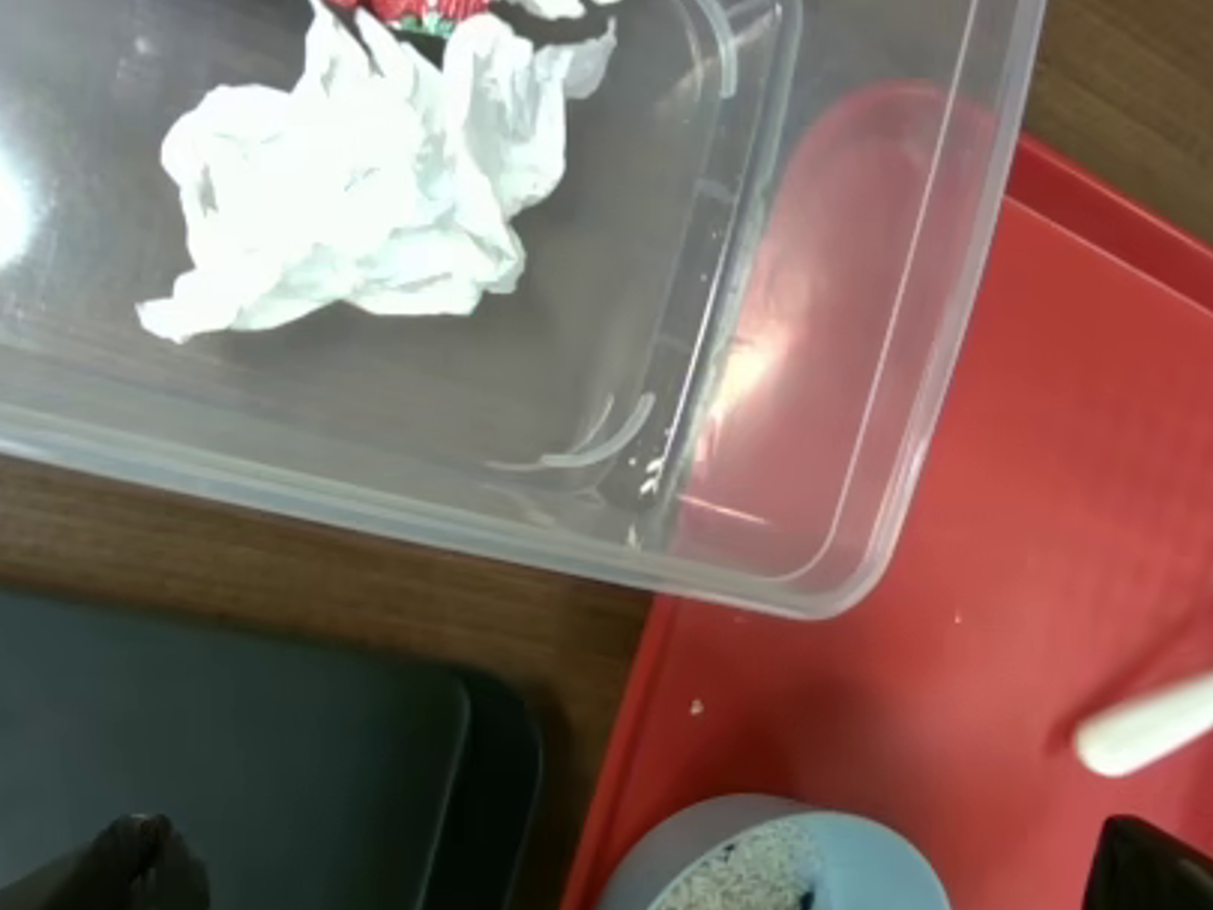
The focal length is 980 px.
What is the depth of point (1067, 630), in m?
0.365
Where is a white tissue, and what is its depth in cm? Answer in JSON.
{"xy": [354, 178], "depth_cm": 21.4}
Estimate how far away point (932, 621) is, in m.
0.339
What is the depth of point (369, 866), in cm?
27.0
